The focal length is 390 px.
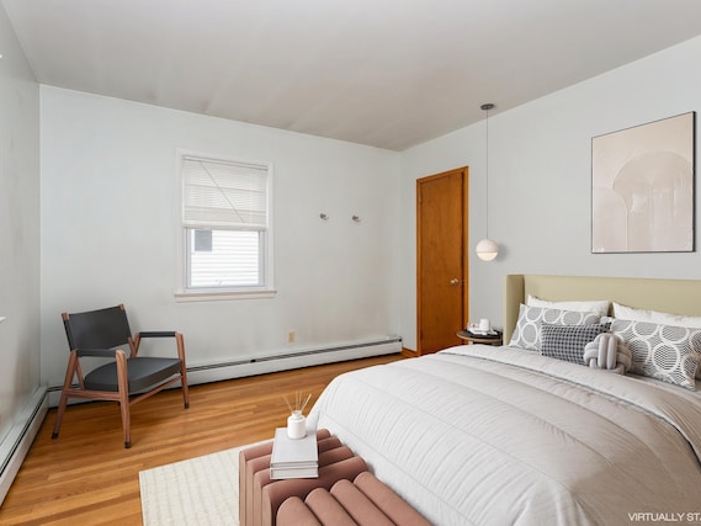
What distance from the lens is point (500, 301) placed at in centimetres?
377

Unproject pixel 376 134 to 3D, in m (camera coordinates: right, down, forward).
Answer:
(0.28, -1.42, 4.37)

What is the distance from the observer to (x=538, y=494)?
3.86 feet

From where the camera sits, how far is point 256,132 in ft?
13.3

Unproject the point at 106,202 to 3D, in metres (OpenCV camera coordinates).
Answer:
(-2.10, -0.52, 3.33)

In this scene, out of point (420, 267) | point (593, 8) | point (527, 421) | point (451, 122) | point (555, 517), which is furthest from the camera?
point (420, 267)

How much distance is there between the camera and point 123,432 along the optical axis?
260cm

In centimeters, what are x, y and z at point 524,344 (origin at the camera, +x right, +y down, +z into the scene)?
(120, 56, 277)

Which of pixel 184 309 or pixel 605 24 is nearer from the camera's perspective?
pixel 605 24

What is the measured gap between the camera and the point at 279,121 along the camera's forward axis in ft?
12.9

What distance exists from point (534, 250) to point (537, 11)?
6.19 ft

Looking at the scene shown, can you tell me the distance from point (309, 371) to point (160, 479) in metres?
2.15

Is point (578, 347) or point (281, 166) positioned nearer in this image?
point (578, 347)

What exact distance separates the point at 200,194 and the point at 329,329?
2.04 m

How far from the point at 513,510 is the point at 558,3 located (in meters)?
2.43

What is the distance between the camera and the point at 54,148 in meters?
3.11

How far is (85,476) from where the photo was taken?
2166mm

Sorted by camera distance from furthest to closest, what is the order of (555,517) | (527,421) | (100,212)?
(100,212) > (527,421) > (555,517)

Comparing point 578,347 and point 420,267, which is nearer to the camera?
point 578,347

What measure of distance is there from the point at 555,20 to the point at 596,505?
2.44m

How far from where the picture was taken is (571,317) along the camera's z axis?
8.65ft

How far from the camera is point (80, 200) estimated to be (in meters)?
3.22

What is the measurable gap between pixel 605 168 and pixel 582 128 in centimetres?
38
